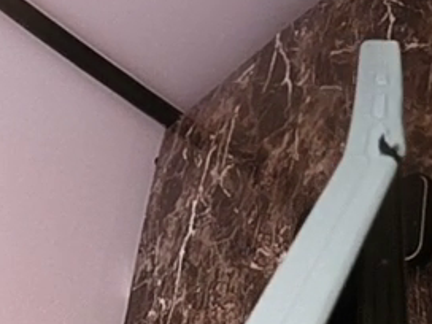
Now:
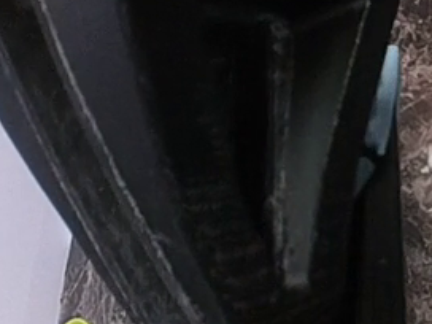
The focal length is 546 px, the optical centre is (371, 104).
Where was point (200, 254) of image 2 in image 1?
moved
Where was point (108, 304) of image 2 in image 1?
out of view
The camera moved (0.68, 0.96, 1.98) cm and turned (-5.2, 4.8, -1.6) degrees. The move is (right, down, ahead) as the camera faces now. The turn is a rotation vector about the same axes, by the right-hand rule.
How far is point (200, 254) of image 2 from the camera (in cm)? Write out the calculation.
Match in image 1: it moved, so can't triangulate
Depth ≈ 6.0 cm
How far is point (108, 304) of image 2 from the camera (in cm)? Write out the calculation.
Match in image 1: out of view, so can't triangulate
Depth ≈ 51.4 cm
